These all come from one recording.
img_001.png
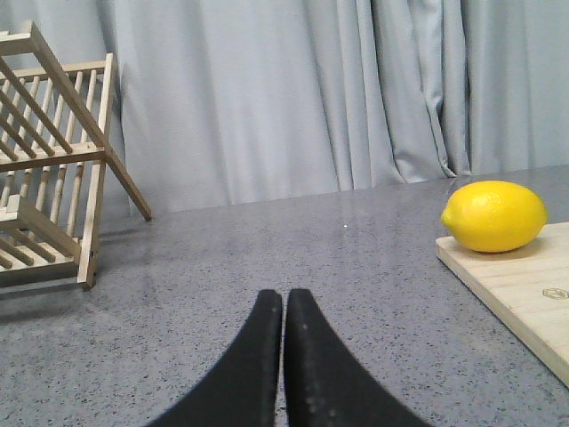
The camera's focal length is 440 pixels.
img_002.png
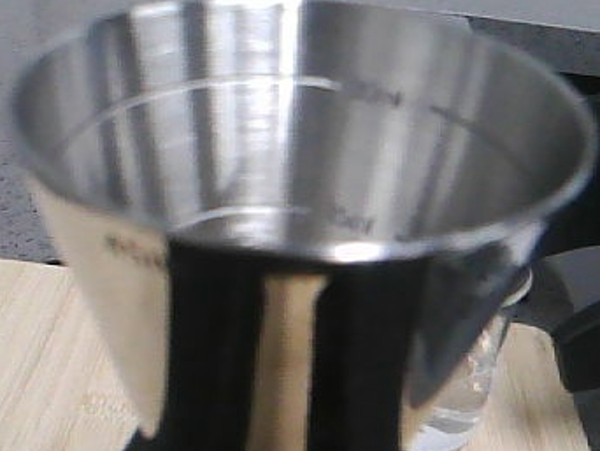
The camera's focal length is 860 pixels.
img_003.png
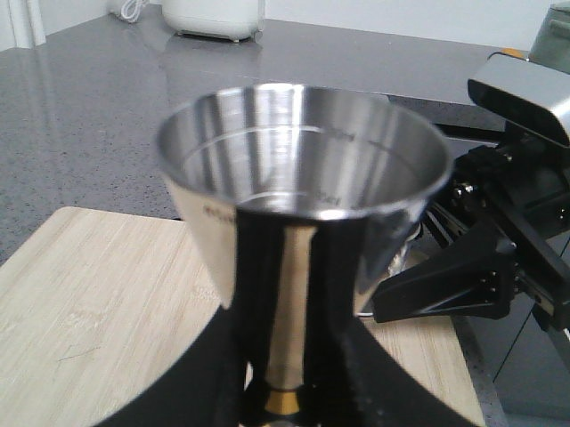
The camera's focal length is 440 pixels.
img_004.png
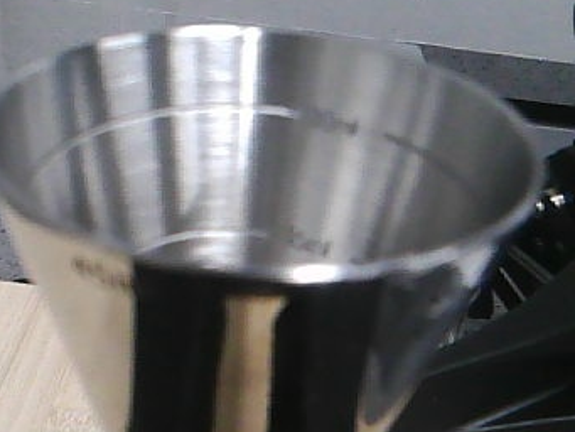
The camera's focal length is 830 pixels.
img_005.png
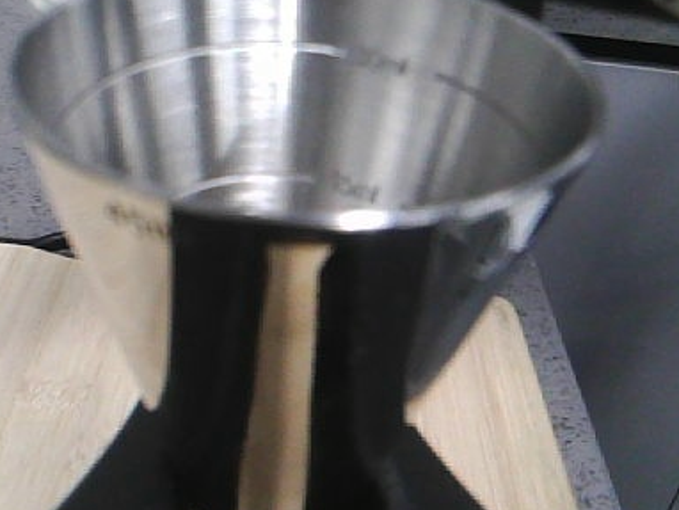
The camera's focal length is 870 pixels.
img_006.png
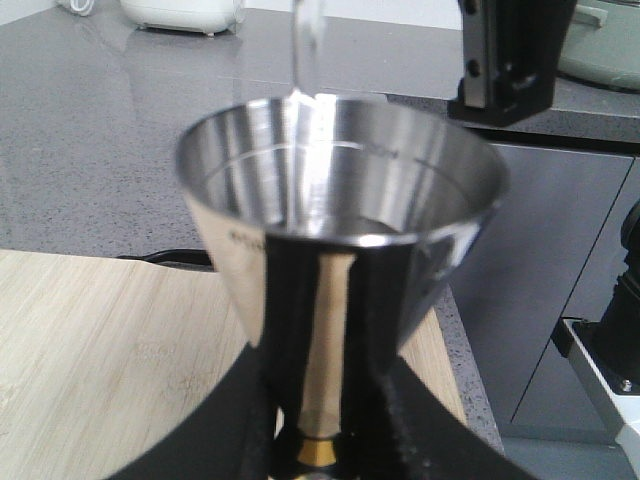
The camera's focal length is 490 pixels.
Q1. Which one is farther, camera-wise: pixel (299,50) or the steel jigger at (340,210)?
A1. Pixel (299,50).

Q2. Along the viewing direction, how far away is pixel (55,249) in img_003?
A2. 0.283 m.

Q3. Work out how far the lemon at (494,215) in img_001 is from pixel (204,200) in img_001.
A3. 0.531 m.

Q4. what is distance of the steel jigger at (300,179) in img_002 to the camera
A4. 0.101 m.

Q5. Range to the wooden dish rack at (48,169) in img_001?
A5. 0.573 m.

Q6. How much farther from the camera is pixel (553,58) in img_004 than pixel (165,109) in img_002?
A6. 0.678 m.

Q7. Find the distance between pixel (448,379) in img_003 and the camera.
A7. 0.233 m.

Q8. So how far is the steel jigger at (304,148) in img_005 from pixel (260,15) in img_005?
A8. 0.016 m.

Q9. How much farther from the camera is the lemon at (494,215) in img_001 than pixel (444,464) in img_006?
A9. 0.308 m.

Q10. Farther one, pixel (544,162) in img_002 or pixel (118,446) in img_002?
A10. Pixel (118,446) in img_002.

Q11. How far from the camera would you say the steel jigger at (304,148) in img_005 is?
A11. 0.100 m.

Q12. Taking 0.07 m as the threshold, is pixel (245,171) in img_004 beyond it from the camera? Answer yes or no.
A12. Yes.

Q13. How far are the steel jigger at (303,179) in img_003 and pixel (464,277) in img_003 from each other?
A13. 0.167 m.

